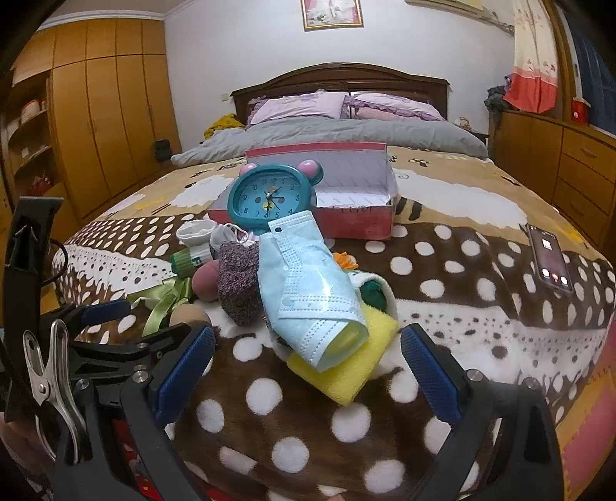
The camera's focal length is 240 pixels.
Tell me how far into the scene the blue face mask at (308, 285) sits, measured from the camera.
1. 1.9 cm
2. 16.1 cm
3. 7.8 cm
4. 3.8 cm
2
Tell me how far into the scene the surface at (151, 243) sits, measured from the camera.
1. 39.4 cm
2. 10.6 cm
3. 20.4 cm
1
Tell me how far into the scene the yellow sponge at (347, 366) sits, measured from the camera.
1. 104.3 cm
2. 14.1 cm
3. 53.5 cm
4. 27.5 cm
2
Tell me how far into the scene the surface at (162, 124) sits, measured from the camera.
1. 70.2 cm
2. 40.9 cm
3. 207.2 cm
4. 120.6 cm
3
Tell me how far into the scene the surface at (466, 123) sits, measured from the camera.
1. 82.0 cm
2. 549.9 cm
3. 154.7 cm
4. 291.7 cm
3
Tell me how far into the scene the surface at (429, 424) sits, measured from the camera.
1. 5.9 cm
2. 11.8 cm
2
